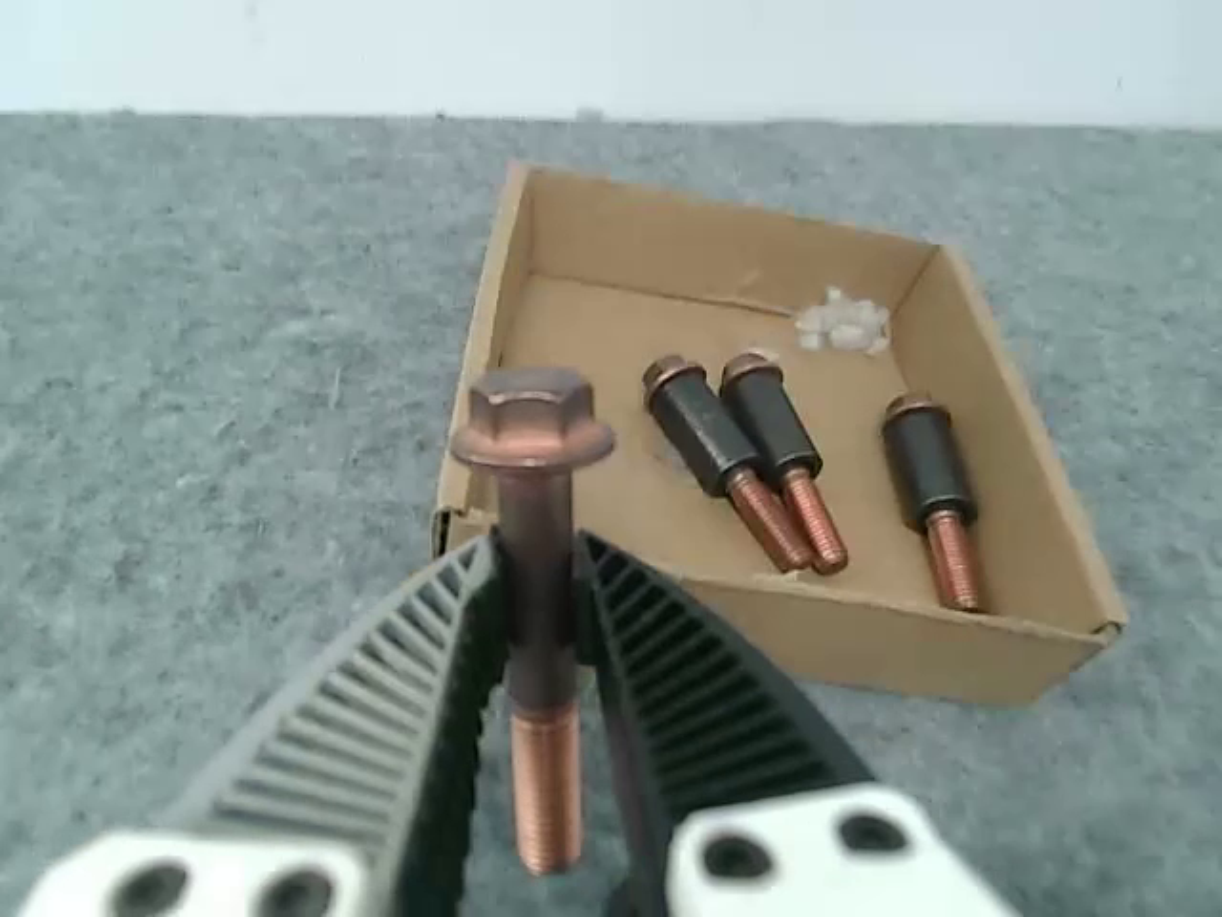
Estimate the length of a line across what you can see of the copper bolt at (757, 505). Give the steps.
Actual size ≈ 3.2 cm
Edge pixels: (734, 470), (798, 567)
Size in pixels = √((798 − 734)² + (567 − 470)²) = 116 px
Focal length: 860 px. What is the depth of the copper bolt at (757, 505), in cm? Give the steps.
Depth = focal length × actual size ÷ size in pixels = 860 × 3.2 ÷ 116 = 23.7 cm
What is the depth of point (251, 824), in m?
0.077
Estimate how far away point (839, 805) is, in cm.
7.4
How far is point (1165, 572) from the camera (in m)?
0.260
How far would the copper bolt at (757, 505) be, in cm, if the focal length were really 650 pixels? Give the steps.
Depth = focal length × actual size ÷ size in pixels = 650 × 3.2 ÷ 116 = 17.9 cm
